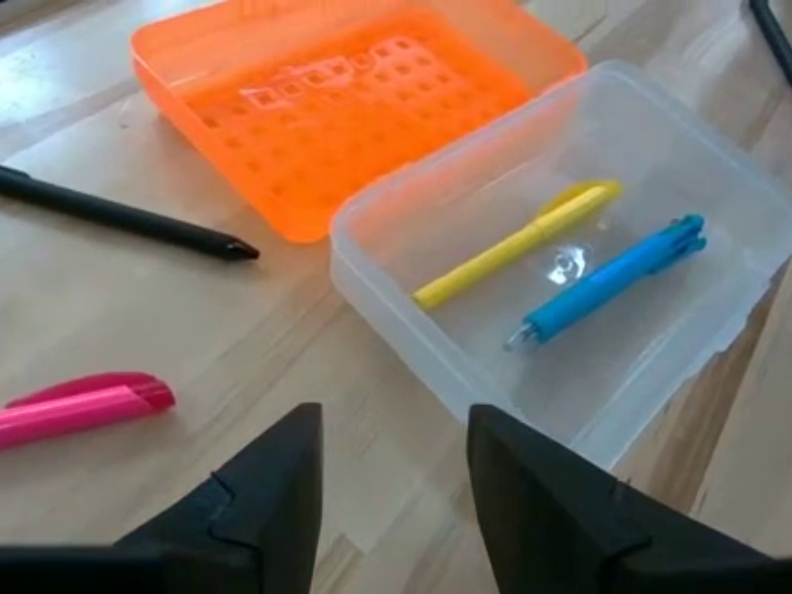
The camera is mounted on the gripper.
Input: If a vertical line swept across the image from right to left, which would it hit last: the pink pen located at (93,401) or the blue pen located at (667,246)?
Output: The pink pen.
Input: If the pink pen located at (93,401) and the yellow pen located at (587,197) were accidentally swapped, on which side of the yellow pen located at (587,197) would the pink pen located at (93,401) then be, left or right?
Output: Right.
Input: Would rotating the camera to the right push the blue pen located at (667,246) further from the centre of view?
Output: No.
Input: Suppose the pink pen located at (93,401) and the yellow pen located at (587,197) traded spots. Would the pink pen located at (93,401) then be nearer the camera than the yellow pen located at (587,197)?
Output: No.
